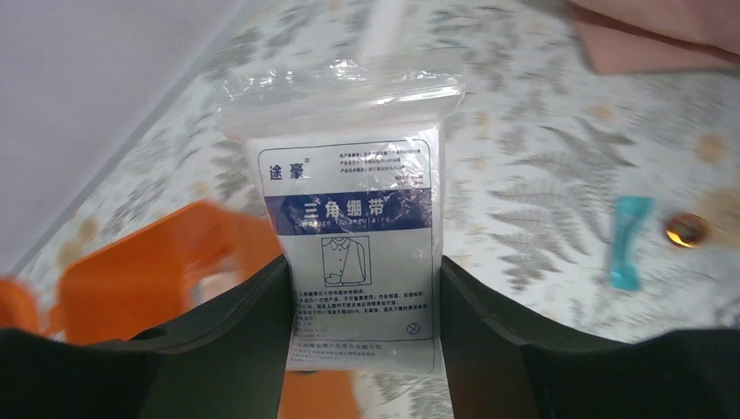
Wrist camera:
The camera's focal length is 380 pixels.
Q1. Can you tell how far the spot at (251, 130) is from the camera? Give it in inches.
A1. 5.6

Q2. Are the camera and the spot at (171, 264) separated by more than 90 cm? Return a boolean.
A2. False

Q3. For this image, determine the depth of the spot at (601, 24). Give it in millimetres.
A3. 310

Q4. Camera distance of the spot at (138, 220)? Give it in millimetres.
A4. 424

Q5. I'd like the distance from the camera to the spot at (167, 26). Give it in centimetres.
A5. 39.1

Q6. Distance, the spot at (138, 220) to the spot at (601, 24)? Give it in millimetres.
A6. 500

